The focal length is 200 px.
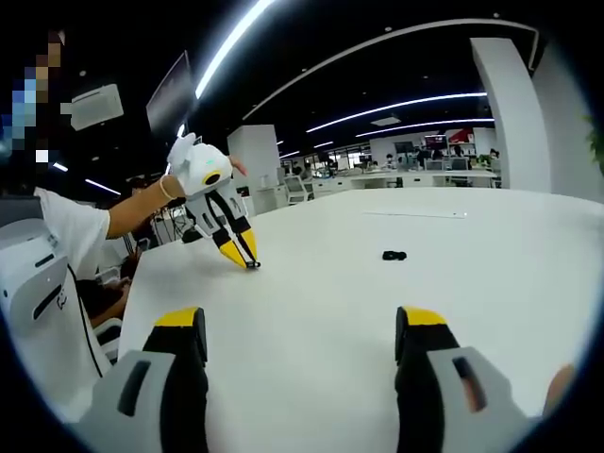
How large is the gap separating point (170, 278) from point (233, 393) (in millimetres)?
280

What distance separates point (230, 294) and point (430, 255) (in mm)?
271

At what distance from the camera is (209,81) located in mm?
2165

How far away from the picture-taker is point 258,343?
0.480 feet

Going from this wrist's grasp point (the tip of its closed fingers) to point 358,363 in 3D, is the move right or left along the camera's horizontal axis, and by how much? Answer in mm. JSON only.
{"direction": "right", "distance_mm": 27}

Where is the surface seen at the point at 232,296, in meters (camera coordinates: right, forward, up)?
(-0.085, 0.227, -0.085)

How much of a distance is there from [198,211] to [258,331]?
0.625ft

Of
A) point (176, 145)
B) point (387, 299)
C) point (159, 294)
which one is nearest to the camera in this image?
point (387, 299)

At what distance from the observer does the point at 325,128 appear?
199.69 inches

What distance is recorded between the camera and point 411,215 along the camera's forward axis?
1.437ft

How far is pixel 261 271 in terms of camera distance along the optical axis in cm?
28.8

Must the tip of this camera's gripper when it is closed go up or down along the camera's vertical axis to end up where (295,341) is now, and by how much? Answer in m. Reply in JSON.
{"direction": "down", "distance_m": 0.037}

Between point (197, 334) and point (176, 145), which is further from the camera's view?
point (176, 145)

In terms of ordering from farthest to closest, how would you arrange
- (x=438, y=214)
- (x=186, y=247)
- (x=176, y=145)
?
1. (x=186, y=247)
2. (x=438, y=214)
3. (x=176, y=145)

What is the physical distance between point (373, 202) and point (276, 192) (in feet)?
12.209

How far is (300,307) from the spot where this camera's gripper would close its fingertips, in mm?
68

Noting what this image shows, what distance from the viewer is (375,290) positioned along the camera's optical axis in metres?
0.194

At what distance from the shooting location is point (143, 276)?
31.8 centimetres

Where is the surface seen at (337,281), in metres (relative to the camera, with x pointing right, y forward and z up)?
(0.042, 0.226, -0.063)

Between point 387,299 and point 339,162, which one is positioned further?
point 339,162

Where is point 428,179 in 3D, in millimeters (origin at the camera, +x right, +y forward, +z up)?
(1531, 2012, 578)

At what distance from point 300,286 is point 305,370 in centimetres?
12.1

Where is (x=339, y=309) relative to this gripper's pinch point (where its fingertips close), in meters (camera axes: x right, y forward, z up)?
(0.024, 0.049, -0.021)

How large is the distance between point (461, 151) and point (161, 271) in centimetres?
530.6

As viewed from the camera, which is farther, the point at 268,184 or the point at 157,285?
the point at 268,184

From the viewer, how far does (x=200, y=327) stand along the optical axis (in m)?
0.091

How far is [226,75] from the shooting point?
238.5 cm
